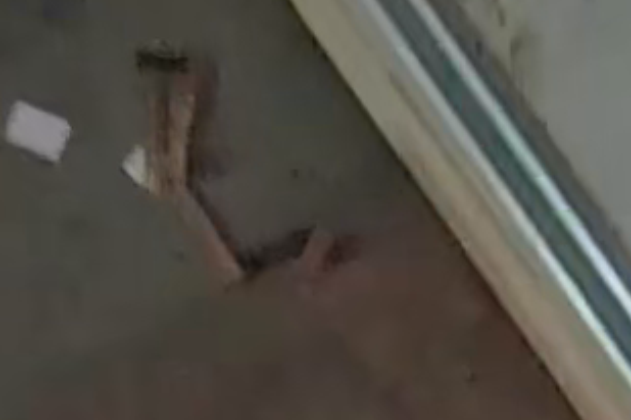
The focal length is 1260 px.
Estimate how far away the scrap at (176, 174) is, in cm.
89.0
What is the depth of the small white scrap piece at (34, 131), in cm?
89.5
